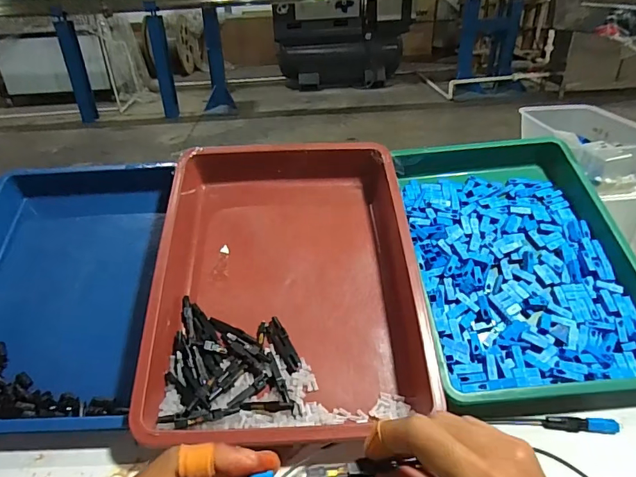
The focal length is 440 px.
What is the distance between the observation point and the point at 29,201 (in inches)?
21.85

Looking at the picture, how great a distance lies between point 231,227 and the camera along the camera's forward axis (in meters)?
0.54

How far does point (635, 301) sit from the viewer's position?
46.7 centimetres

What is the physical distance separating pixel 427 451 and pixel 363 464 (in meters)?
0.05

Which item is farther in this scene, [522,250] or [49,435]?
[522,250]

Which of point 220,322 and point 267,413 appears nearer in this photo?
point 267,413

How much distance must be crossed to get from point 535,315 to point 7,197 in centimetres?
63.6

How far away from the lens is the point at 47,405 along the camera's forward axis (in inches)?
16.06

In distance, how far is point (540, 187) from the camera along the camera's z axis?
0.57m

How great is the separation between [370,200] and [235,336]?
0.25 metres

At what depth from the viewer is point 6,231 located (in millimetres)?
518

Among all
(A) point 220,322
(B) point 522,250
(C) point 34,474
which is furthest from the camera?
(B) point 522,250

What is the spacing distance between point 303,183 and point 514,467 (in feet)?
1.38

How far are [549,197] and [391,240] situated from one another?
21.6 centimetres

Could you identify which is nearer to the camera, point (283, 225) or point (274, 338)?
point (274, 338)

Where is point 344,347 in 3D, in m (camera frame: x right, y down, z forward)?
(0.027, 0.112, 0.451)

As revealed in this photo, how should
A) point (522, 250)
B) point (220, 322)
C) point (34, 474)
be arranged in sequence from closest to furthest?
point (34, 474), point (220, 322), point (522, 250)

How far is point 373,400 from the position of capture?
1.371 ft

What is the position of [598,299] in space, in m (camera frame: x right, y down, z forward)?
(0.297, 0.064, 0.478)

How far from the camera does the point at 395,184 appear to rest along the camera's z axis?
0.52 meters

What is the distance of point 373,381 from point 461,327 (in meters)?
0.11

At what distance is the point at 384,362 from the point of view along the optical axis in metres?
0.44

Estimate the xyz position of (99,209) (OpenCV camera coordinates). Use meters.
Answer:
(-0.282, -0.038, 0.550)
